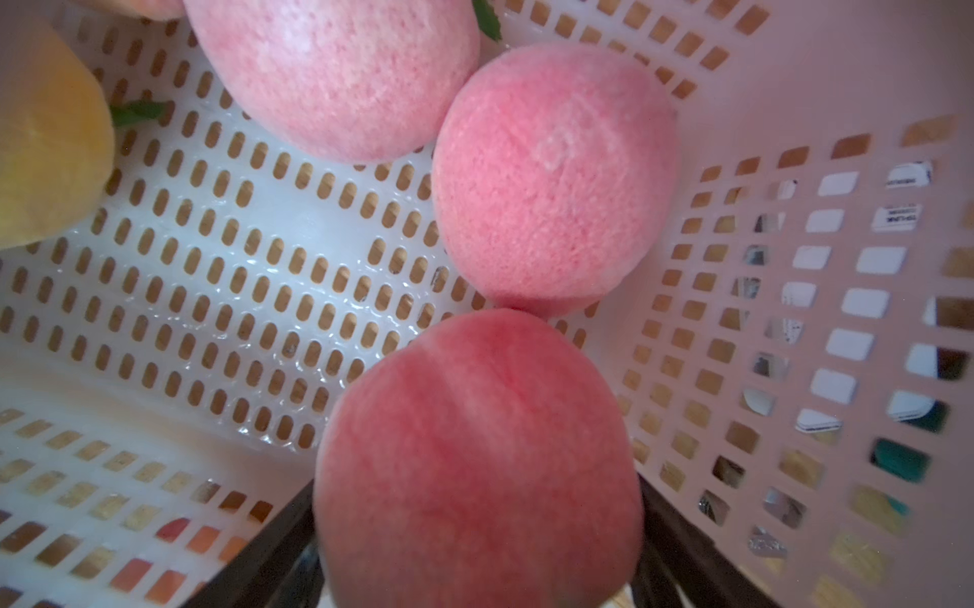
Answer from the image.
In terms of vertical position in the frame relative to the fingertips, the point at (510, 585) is further down.
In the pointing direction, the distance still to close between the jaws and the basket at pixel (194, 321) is 5.9 cm.
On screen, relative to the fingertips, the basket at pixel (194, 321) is higher.
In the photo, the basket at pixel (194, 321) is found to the left of the gripper.
